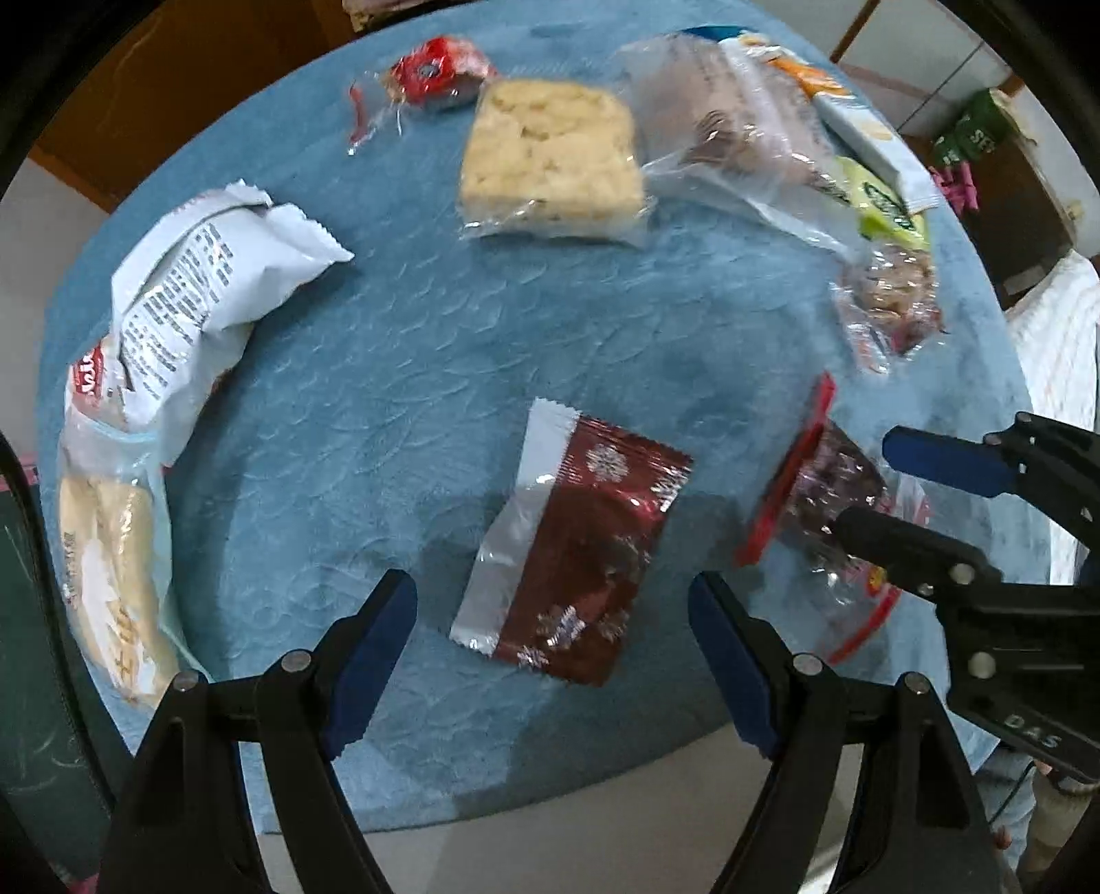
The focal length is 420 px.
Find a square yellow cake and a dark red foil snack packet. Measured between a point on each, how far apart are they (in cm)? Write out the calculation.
Square yellow cake: at (548, 159), depth ≈ 11.0 cm
Dark red foil snack packet: at (563, 560), depth ≈ 12.0 cm
Difference across the image ≈ 12.6 cm
Depth difference = 12.0 - 11.0 = 1.0 cm
Distance = sqrt(difference across the image^2 + depth difference^2) = sqrt(12.6^2 + 1.0^2) = 12.6 cm
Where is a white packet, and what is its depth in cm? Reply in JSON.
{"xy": [219, 262], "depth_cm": 9.4}
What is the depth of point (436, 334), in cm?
13.3
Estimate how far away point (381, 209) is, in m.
0.134
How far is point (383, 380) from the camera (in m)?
0.132
